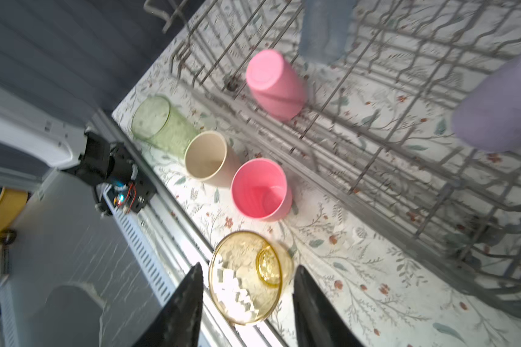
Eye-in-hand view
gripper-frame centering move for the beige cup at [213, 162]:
left 7.3 cm, down 9.1 cm
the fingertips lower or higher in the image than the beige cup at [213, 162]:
lower
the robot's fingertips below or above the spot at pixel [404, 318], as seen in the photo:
above
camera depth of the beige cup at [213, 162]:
39.1 cm
